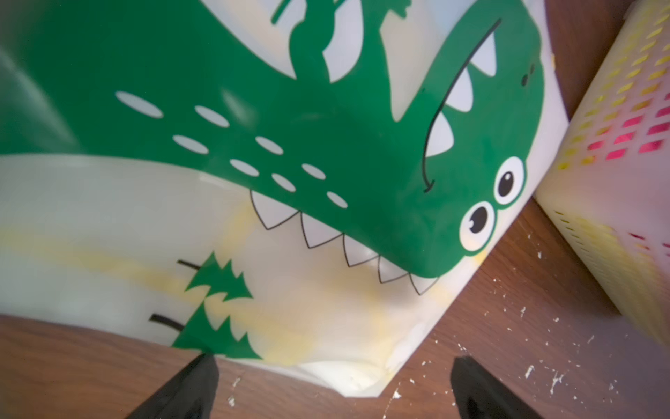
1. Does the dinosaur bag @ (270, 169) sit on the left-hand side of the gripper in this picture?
Yep
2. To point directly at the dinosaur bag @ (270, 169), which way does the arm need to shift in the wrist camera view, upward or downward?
Up
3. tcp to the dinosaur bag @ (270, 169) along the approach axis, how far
Roughly 2.0 cm
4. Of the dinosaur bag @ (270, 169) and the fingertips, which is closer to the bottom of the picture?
The fingertips
